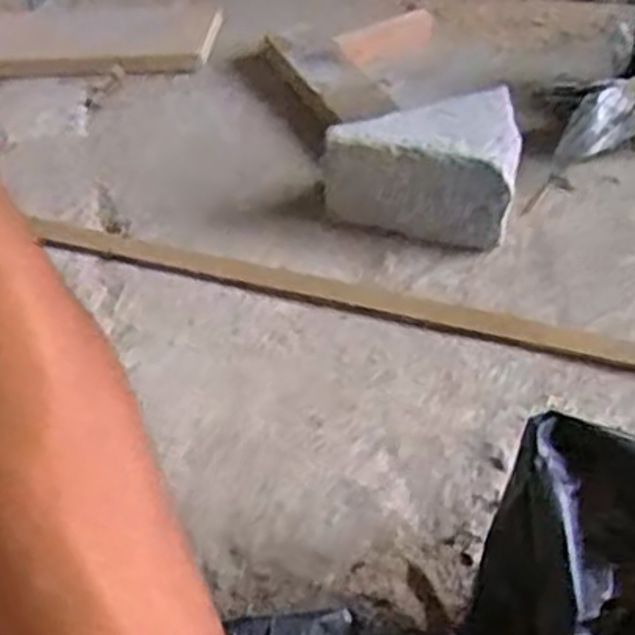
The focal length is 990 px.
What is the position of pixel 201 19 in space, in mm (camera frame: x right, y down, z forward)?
(-126, -325, 1071)

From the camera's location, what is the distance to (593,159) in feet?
2.384

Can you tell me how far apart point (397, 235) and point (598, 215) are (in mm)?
146

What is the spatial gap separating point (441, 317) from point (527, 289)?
64 millimetres

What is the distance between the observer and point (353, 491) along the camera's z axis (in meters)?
0.534

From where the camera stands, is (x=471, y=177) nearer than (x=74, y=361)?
No

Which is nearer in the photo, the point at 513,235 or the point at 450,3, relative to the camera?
the point at 513,235

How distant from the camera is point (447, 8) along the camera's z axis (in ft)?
3.306

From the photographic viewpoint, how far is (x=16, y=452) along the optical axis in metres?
0.319

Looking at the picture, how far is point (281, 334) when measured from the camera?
2.064 feet

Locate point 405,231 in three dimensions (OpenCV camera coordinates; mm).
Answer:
(62, -61, 696)

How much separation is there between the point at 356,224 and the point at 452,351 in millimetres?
150

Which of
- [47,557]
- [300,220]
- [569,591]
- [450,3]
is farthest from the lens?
[450,3]

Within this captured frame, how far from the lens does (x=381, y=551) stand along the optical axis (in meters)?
0.525

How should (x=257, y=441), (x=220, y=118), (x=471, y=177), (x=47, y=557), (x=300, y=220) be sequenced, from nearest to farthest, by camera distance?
(x=47, y=557)
(x=257, y=441)
(x=471, y=177)
(x=300, y=220)
(x=220, y=118)

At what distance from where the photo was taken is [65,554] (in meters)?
0.317

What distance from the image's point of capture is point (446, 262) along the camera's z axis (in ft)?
2.204

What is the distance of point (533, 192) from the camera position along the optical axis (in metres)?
0.709

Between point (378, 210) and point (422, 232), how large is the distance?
0.036 meters

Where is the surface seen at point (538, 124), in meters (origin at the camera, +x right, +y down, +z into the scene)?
(0.183, -0.160, 0.803)

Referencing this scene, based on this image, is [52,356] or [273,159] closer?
[52,356]

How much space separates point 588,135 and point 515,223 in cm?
8.8

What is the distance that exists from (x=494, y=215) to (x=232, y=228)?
0.623 ft
